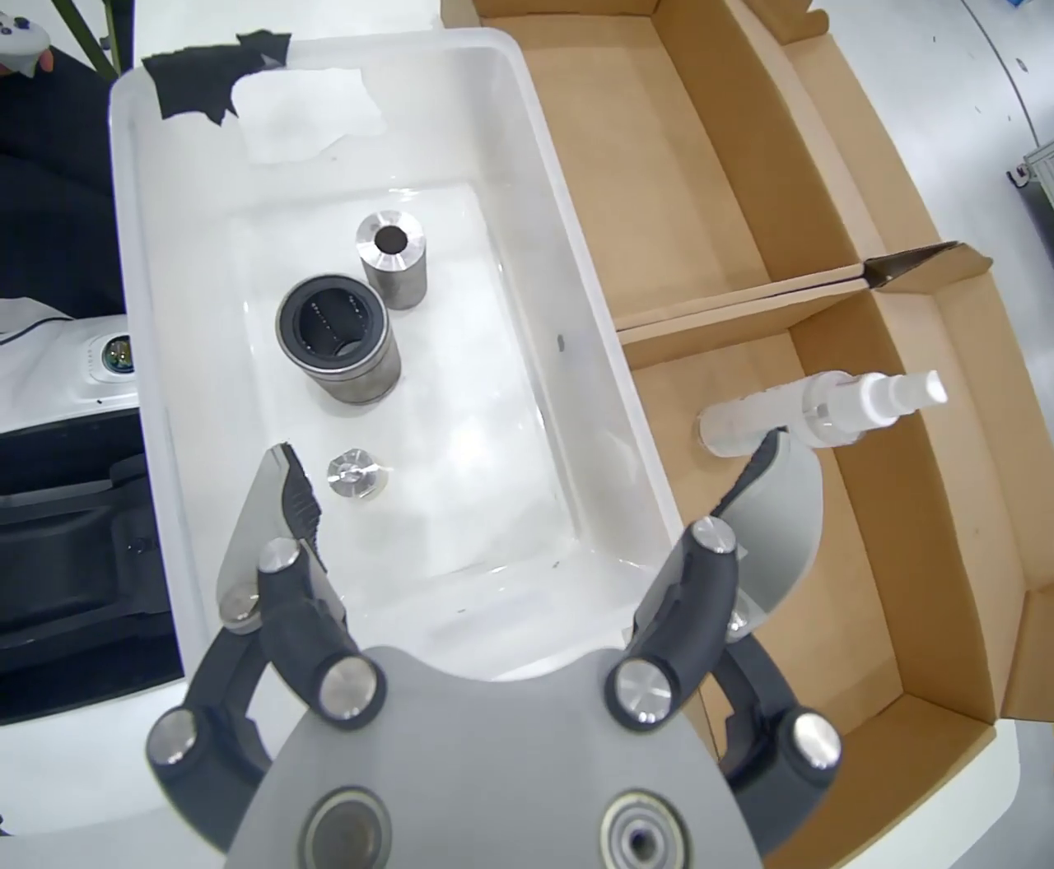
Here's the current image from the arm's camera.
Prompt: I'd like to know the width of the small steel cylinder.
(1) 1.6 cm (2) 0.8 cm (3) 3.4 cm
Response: 3

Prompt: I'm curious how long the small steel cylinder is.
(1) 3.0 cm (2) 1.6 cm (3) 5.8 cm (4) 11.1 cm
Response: 3

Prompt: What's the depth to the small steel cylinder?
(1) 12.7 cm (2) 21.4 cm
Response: 2

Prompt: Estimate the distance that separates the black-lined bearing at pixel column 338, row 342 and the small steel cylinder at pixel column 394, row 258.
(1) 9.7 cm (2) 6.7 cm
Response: 2

